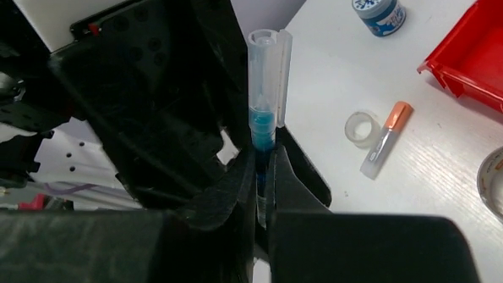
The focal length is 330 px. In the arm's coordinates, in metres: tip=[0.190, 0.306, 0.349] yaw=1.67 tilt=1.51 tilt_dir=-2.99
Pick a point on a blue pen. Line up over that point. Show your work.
Blue pen: pixel (269, 47)
Where the gripper would land: (468, 263)
Gap right in the picture ≈ 0.041 m (measured parallel to the ground, though from here the point appears left of the landing spot)
Gap up in the picture ≈ 0.005 m
Picture right, in the arm's axes = (cos(yaw), sin(yaw)) = (cos(1.67), sin(1.67)) = (-0.099, 0.995)
Picture up, in the arm's axes = (-sin(yaw), cos(yaw)) = (-0.995, -0.099)
Move = gap right × picture right + gap up × picture up = 0.041 × (-0.099, 0.995) + 0.005 × (-0.995, -0.099) = (-0.009, 0.040) m
Target = tip + move = (0.190, 0.306) + (-0.009, 0.040) = (0.181, 0.346) m
Length of the move = √((-0.009)² + 0.040²) = 0.041 m
Already lined up (within 0.02 m)? 0.041 ≥ 0.02, so no
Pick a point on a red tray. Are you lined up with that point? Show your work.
Red tray: pixel (487, 61)
Where the gripper would land: (468, 263)
Gap right in the picture ≈ 0.097 m
Gap up in the picture ≈ 0.233 m
Picture right, in the arm's axes = (cos(yaw), sin(yaw)) = (cos(1.67), sin(1.67)) = (-0.099, 0.995)
Picture up, in the arm's axes = (-sin(yaw), cos(yaw)) = (-0.995, -0.099)
Move = gap right × picture right + gap up × picture up = 0.097 × (-0.099, 0.995) + 0.233 × (-0.995, -0.099) = (-0.241, 0.073) m
Target = tip + move = (0.190, 0.306) + (-0.241, 0.073) = (-0.051, 0.379) m
Length of the move = √((-0.241)² + 0.073²) = 0.252 m
Lined up (within 0.02 m)? 0.252 ≥ 0.02, so no
